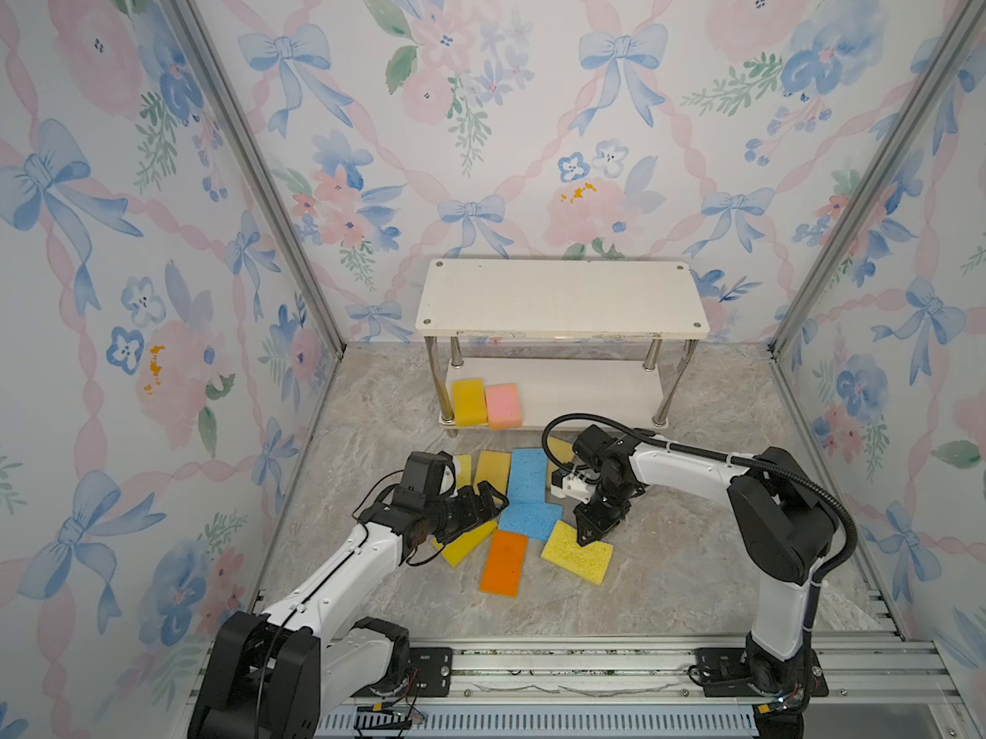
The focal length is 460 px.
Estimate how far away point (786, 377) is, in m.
1.234
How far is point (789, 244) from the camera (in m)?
1.039
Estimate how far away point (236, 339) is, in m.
0.851
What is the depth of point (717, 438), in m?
1.056
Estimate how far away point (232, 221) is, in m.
0.866
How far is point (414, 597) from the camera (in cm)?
83.2
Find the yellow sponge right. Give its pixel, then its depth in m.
(470, 407), 0.987 m
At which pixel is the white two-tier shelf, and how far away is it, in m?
(607, 332), 0.774 m
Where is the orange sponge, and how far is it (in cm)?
(503, 569), 85.6 cm
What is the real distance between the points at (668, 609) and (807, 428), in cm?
60.6
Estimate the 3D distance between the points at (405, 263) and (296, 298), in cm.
27.1
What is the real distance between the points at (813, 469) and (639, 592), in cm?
50.3
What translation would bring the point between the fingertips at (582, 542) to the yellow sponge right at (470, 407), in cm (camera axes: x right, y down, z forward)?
-22.8, -25.4, 10.7
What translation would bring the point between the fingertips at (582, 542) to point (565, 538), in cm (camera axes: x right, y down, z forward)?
-3.2, -0.9, -0.6
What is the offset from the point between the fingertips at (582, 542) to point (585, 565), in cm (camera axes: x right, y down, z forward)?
0.4, 3.3, -2.8
